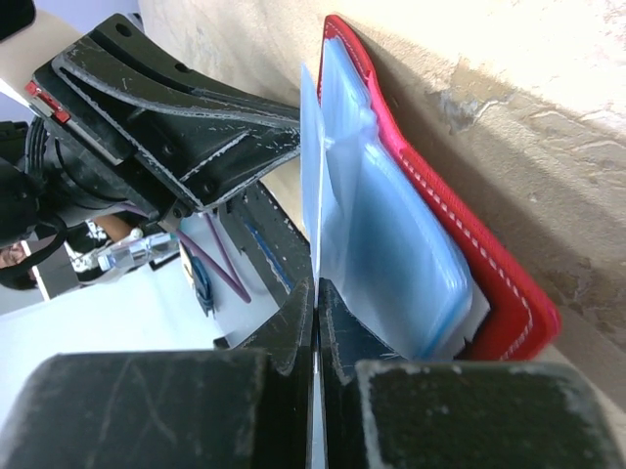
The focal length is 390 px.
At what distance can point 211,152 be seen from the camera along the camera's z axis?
0.204m

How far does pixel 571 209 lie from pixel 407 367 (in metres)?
0.098

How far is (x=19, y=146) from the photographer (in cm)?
26.0

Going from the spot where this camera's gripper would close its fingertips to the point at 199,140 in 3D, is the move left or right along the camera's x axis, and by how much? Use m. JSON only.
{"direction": "left", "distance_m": 0.063}

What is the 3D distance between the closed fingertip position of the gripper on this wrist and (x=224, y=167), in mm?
101

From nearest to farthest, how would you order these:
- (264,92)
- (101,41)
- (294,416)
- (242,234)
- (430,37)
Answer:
(294,416) → (430,37) → (101,41) → (264,92) → (242,234)

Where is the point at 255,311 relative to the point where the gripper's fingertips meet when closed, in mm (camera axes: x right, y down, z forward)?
(-77, 67, 315)

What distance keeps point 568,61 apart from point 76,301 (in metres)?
3.191

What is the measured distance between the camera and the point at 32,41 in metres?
0.177

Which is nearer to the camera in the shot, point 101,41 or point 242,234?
point 101,41

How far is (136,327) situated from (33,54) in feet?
9.296

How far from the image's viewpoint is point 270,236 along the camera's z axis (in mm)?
336

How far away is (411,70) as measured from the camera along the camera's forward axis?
0.458ft

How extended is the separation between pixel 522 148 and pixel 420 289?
52 mm

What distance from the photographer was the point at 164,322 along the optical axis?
2.720 meters

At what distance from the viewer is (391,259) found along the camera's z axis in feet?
0.425

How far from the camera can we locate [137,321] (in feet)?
8.835

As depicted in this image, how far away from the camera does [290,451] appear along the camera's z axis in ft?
0.200

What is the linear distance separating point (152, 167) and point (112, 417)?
19.3 centimetres

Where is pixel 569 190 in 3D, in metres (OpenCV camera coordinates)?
(0.068, -0.014, 0.104)

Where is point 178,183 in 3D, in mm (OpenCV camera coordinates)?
(-77, -31, 206)

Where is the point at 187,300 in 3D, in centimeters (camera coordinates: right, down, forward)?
(-98.9, 44.5, 284.5)

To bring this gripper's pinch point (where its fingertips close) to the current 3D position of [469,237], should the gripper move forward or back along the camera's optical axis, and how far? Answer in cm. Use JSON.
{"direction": "back", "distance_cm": 4.6}

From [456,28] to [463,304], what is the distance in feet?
0.277

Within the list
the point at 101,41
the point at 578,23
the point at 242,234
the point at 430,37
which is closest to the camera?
the point at 578,23

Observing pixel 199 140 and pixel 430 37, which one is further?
pixel 199 140

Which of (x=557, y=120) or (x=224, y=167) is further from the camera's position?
(x=224, y=167)
